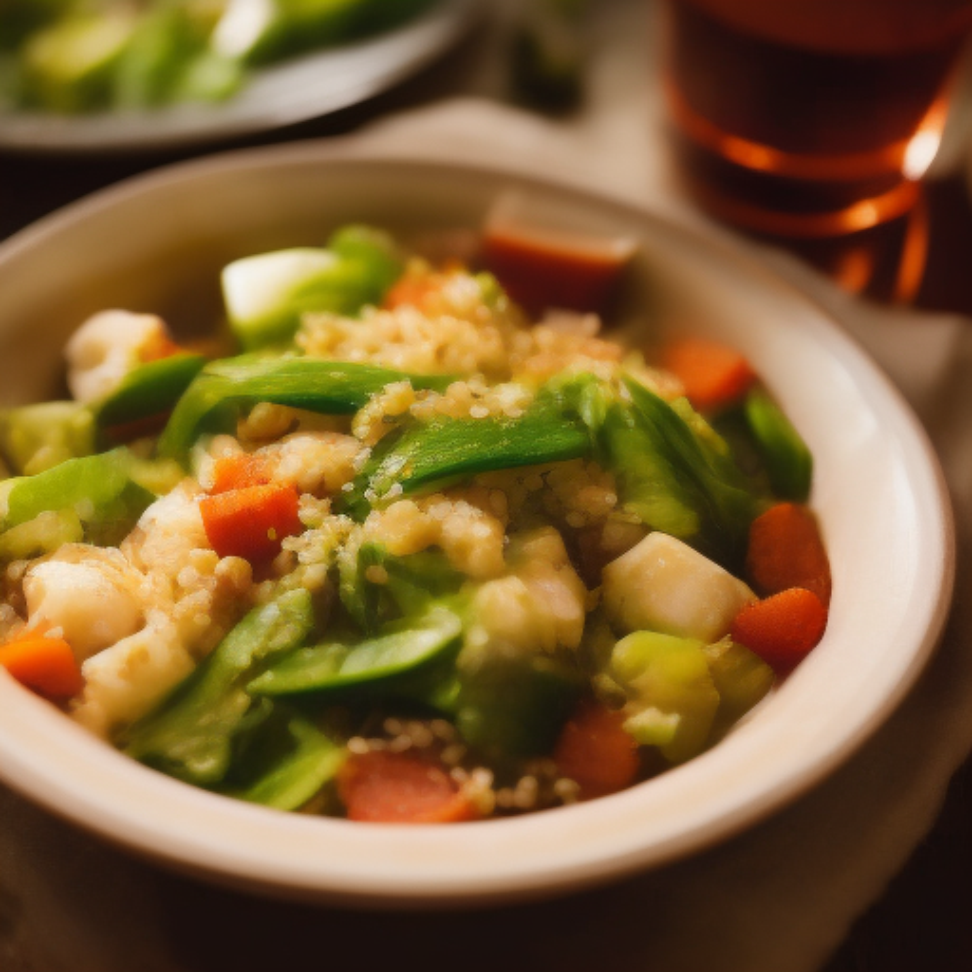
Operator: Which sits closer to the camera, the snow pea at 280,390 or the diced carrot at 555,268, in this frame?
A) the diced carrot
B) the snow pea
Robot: B
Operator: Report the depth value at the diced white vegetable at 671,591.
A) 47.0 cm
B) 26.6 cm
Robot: B
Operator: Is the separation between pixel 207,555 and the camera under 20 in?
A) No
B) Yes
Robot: B
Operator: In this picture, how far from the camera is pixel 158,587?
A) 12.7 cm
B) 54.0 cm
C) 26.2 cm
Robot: C
